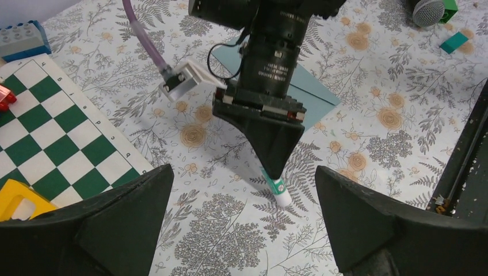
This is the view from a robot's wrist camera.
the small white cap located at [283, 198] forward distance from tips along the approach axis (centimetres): 7.3
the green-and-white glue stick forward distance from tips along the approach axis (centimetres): 7.9
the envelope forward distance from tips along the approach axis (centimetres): 25.4
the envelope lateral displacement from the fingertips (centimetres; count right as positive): +10.8
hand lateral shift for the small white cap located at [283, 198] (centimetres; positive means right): +5.4
